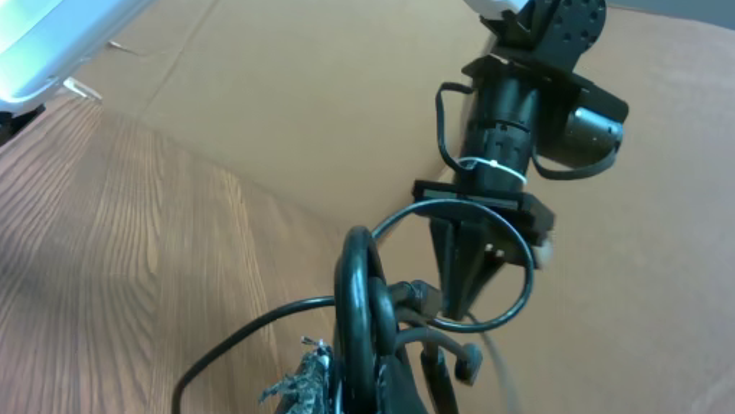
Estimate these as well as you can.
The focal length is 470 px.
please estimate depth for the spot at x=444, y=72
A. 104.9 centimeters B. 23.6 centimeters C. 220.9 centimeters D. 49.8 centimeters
A
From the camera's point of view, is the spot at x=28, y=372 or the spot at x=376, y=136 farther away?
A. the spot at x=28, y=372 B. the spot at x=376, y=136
B
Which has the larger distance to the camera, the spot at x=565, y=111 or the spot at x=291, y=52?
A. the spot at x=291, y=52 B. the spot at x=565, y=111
A
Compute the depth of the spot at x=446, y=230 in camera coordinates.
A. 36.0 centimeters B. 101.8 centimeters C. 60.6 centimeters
A
